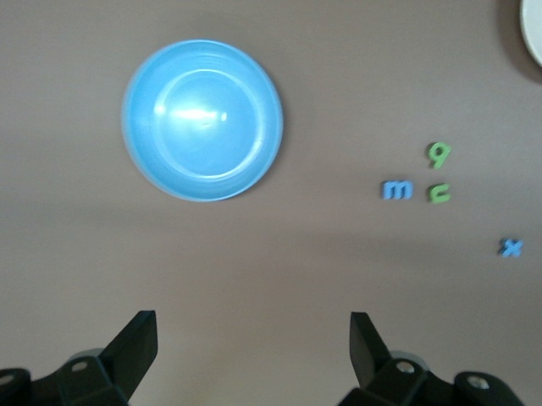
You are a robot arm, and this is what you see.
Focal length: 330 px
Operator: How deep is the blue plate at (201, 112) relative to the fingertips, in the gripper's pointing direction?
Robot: about 10.9 in
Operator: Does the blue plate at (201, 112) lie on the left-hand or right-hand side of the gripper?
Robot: left
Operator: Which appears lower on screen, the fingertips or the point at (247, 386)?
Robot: the point at (247, 386)
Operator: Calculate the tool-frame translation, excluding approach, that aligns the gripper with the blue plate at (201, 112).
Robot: left 3.3 in / up 6.4 in
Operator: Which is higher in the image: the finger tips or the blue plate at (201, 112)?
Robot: the blue plate at (201, 112)
